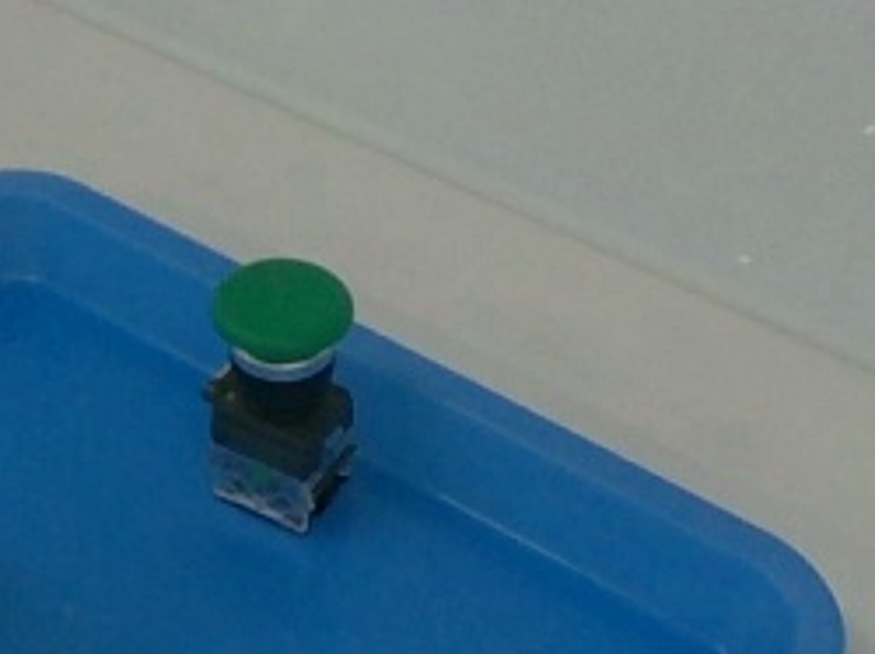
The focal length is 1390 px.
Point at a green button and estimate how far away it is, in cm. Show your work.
Position in the image: (285, 313)
Edge pixels: (215, 311), (351, 311)
Size in pixels = 351 - 215 = 136 px
Real size ≈ 3.7 cm
Depth = focal length · real size / size in pixels = 1390 · 3.7 / 136 = 37.8 cm
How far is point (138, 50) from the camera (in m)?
0.60
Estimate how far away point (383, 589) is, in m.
0.41
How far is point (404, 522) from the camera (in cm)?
42.7
